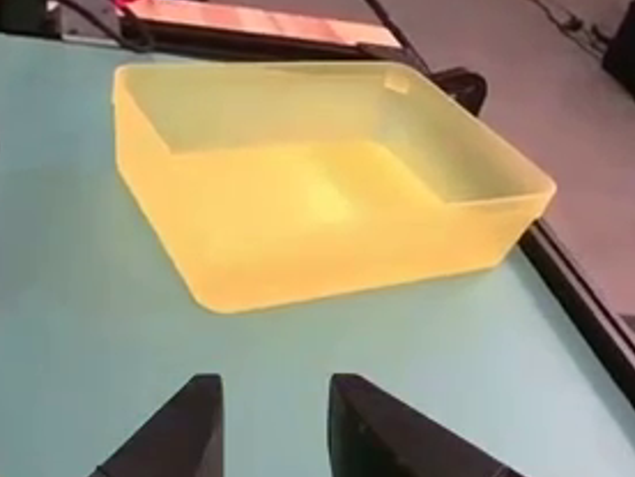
depth excess of point x=601, y=61 over point x=500, y=312 ... 325 centimetres
deeper of point x=231, y=328 and point x=597, y=104 ... point x=597, y=104
point x=445, y=14 distance from lens ... 383 centimetres
